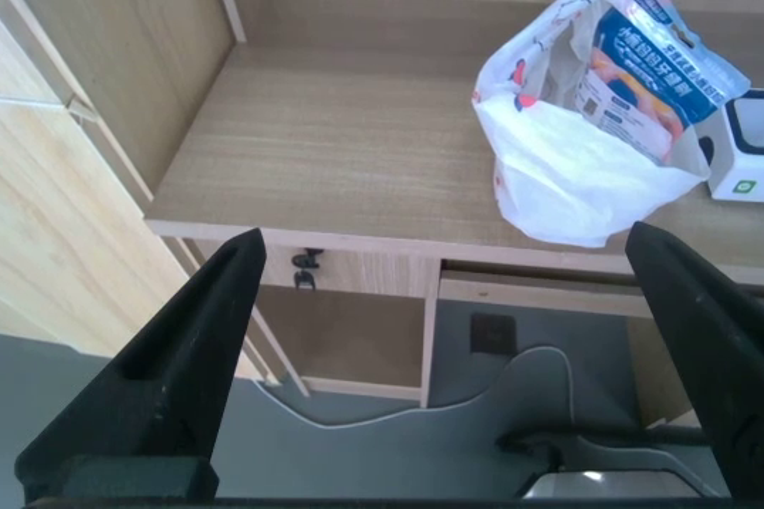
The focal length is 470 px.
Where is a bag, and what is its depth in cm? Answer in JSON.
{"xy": [581, 186], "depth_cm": 42.0}
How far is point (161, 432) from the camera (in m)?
0.08
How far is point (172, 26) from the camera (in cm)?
54.8
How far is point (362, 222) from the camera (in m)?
0.49
